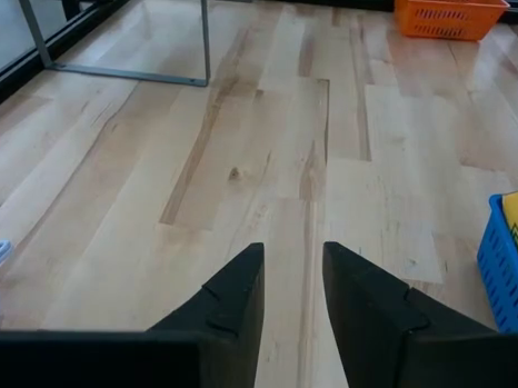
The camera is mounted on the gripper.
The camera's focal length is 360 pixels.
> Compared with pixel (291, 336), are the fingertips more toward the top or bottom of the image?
top
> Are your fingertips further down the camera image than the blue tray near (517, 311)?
no
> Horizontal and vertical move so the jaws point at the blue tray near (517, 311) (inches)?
right by 5.4 inches, then down by 3.2 inches
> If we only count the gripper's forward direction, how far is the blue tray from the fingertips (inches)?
3.0 inches
